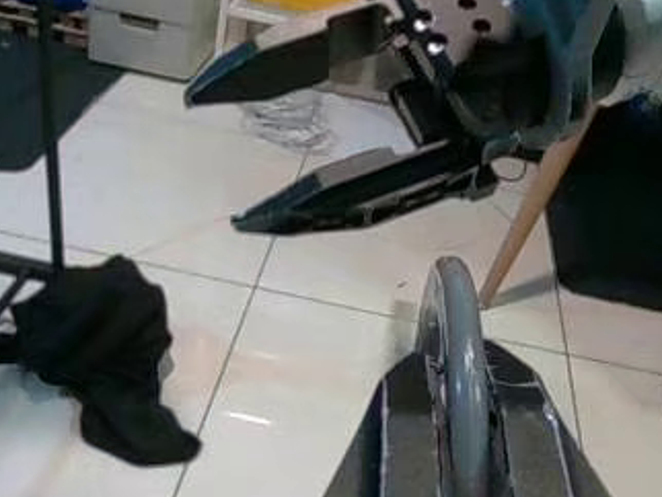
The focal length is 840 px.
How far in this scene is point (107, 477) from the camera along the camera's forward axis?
1.081 metres

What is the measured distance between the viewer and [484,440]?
83 mm

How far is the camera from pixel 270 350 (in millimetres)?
1327

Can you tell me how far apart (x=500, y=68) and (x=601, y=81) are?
0.044 m

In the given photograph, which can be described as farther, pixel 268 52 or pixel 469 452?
pixel 268 52

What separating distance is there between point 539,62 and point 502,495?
21.7cm

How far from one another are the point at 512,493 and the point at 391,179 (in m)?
0.215

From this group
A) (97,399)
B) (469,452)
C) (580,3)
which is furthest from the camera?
(97,399)

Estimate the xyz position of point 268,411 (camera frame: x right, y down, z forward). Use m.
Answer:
(-0.088, 0.234, 1.220)

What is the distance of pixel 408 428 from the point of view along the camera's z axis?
0.085 metres

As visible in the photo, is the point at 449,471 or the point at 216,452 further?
the point at 216,452

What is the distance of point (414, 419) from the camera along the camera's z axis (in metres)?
0.086

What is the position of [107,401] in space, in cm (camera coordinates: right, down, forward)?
(-29.1, 20.0, 112.8)

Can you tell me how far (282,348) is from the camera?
1.336m

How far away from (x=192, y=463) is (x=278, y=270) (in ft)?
1.484

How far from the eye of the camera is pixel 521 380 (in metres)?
0.089

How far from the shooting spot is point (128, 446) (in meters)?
1.106

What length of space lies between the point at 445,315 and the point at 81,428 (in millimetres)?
1107

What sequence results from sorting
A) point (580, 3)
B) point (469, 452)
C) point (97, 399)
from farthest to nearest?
point (97, 399) → point (580, 3) → point (469, 452)

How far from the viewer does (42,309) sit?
44.64 inches

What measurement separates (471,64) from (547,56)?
0.083ft

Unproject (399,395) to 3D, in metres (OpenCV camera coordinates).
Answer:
(0.008, 0.016, 0.090)
